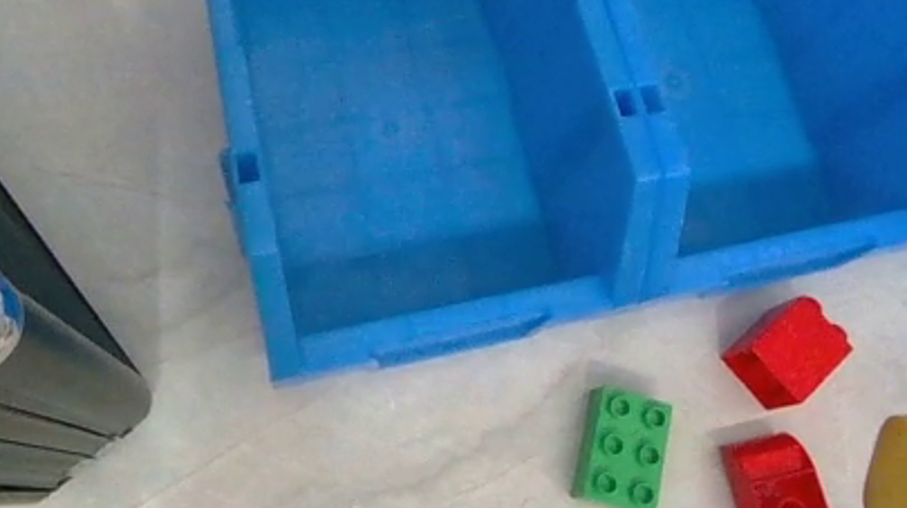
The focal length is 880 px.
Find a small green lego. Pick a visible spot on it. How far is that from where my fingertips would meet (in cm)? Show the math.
Where the fingertips would meet: pixel (424, 467), depth ≈ 9.3 cm
Small green lego: pixel (623, 450), depth ≈ 37.1 cm
Forward = object depth - fingertip depth = 37.1 - 9.3 = 27.8 cm
Right of the fingertips ≈ 8.7 cm
Down from the fingertips ≈ 9.9 cm
Straight-line distance = sqrt(forward^2 + right^2 + down^2) = sqrt(27.8^2 + 8.7^2 + 9.9^2) = 30.8 cm
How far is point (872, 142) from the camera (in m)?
0.42
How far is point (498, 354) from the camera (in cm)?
40.2
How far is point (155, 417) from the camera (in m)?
0.38
